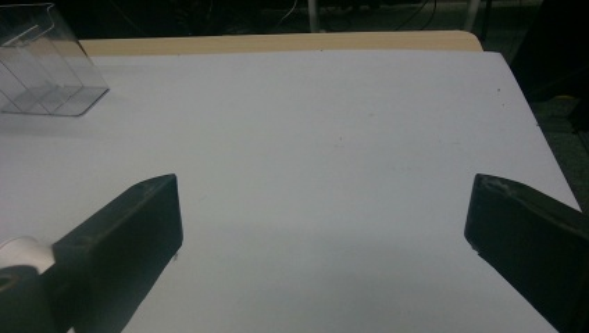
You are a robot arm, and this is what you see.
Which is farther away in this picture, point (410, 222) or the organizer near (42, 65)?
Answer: The organizer near (42, 65) is farther.
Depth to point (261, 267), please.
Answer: About 199 mm.
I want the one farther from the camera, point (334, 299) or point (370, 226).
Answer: That's point (370, 226).
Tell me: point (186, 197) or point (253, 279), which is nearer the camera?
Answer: Should be point (253, 279).
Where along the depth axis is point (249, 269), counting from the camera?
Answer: Somewhere near 198 mm.
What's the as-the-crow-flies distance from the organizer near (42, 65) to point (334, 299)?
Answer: Somewhere around 376 mm.
